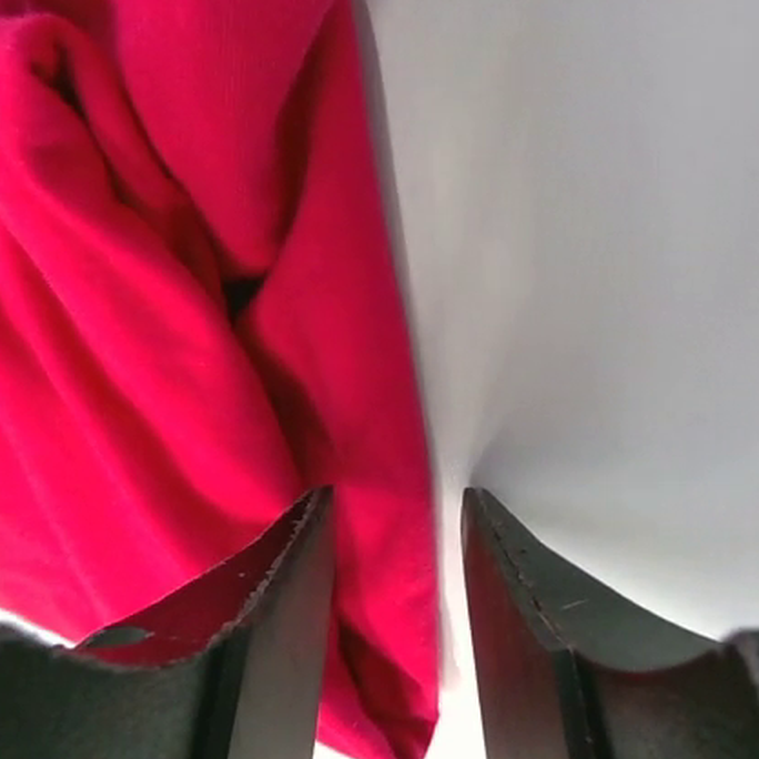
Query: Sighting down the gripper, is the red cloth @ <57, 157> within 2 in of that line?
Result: no
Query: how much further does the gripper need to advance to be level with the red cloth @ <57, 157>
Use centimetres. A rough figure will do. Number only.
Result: 1
